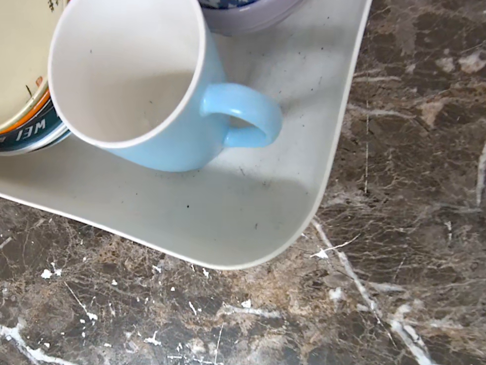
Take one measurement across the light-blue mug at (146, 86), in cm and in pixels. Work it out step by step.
Actual size: about 7.5 cm
Edge pixels: (79, 138), (212, 37)
Size in pixels = sqrt((212 - 79)^2 + (138 - 37)^2) = 167 px
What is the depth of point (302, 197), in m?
0.228
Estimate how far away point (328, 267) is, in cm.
23.0
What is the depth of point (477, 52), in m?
0.208
